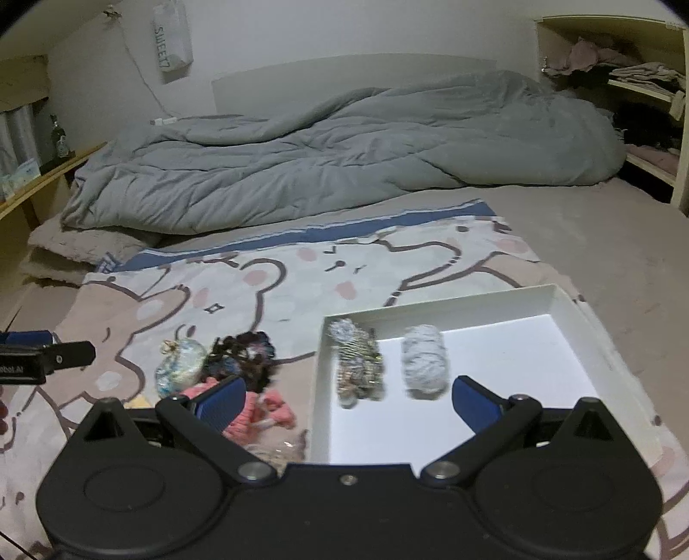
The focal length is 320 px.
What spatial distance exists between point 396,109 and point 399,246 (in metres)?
0.632

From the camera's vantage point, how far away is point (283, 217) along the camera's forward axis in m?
0.762

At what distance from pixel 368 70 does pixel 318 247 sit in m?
0.894

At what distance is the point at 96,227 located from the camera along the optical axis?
2.120 feet

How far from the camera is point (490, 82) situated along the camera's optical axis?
2.875 feet

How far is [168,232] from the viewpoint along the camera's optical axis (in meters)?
0.737

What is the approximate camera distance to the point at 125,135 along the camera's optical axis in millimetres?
810

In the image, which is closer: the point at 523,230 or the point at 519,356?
the point at 519,356

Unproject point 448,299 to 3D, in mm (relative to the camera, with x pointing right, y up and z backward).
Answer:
(118, 1, -383)

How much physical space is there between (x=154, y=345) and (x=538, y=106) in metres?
1.280

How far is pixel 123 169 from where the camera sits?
0.681m

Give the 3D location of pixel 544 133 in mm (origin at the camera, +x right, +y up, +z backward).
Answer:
(599, 521, -772)

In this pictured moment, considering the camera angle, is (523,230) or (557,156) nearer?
(523,230)

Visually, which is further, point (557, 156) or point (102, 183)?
point (557, 156)

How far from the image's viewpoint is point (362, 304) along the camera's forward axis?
1.539 feet

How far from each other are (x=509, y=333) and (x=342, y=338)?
21.5 cm

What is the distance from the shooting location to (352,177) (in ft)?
2.489

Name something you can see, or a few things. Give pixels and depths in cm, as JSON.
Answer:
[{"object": "white box", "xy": [560, 302], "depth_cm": 36.2}]
